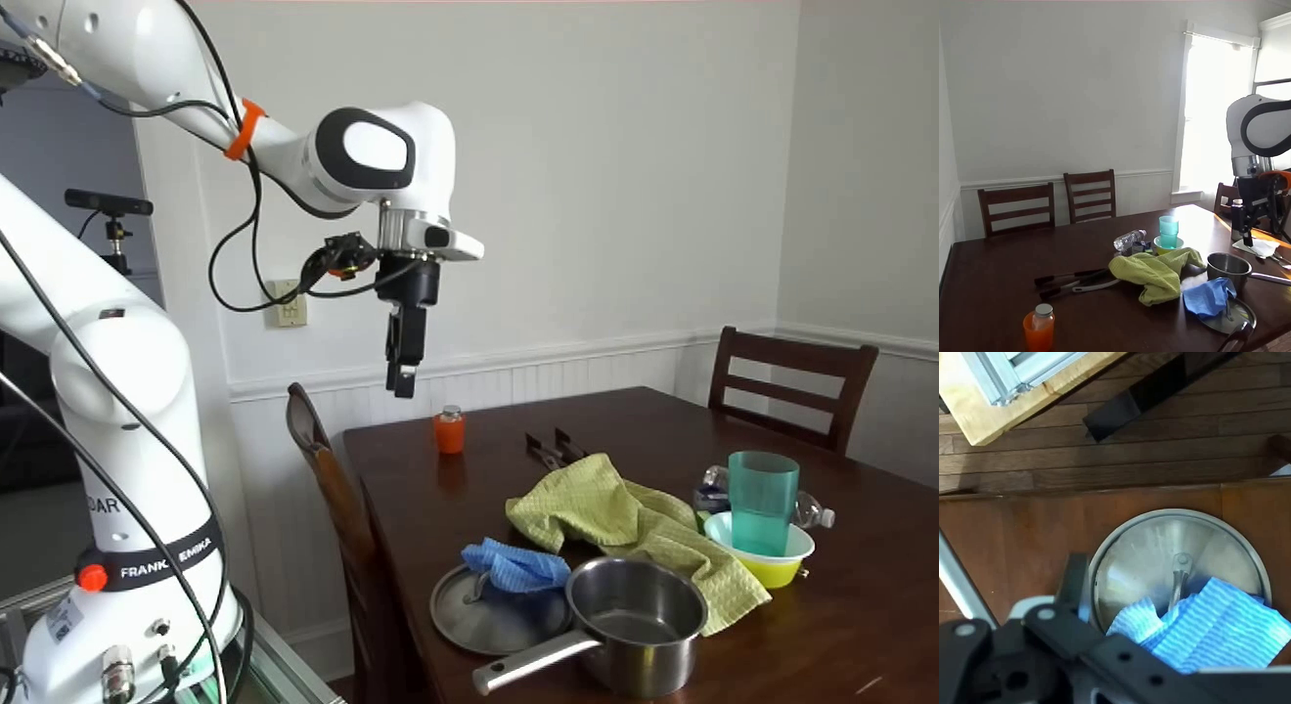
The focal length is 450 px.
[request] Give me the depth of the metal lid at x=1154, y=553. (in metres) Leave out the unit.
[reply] 0.5
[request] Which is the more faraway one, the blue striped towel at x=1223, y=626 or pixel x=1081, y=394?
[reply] pixel x=1081, y=394
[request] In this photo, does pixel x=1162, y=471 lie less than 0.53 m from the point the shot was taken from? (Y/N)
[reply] N
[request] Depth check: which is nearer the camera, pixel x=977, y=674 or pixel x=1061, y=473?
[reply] pixel x=977, y=674
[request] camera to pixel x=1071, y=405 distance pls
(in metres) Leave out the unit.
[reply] 1.3
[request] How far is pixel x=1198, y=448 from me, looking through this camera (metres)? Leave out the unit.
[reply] 1.3
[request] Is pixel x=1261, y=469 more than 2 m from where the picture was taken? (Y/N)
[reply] N
